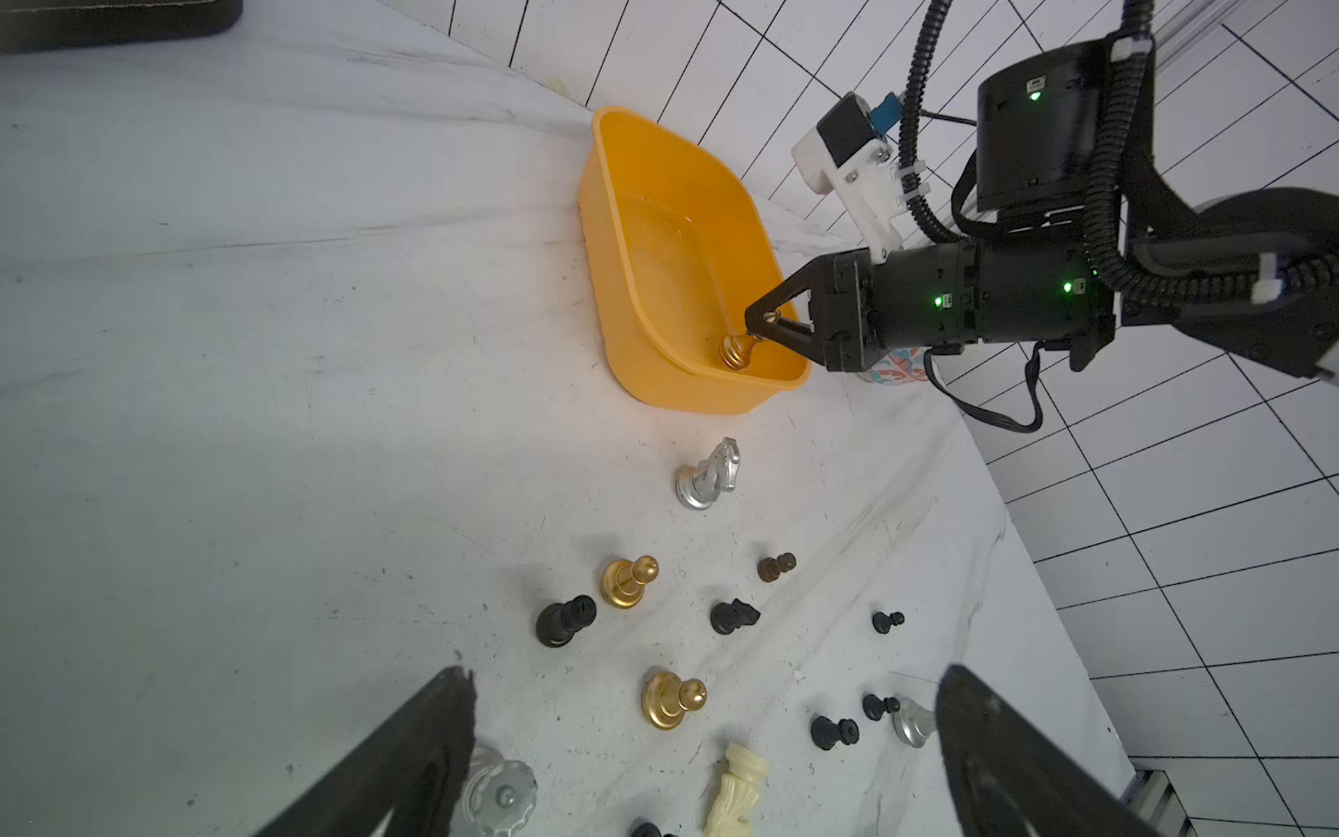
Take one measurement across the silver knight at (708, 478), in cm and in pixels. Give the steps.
Physical size ≈ 5.1 cm
Edges: (678, 499), (740, 456)
Apparent size = √((740 − 678)² + (499 − 456)²) = 75 px
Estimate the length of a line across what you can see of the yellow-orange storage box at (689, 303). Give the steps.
Physical size ≈ 24.5 cm
Edges: (627, 109), (725, 414)
Apparent size = √((725 − 627)² + (414 − 109)²) = 320 px
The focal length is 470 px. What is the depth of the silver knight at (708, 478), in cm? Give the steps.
Depth = focal length × physical size ÷ apparent size = 470 × 5.1 ÷ 75 = 32.0 cm
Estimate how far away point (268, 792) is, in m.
0.160
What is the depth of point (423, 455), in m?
0.237
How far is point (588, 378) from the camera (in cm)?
31.9
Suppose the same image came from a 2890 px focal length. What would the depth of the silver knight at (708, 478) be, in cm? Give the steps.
Depth = focal length × physical size ÷ apparent size = 2890 × 5.1 ÷ 75 = 196.5 cm
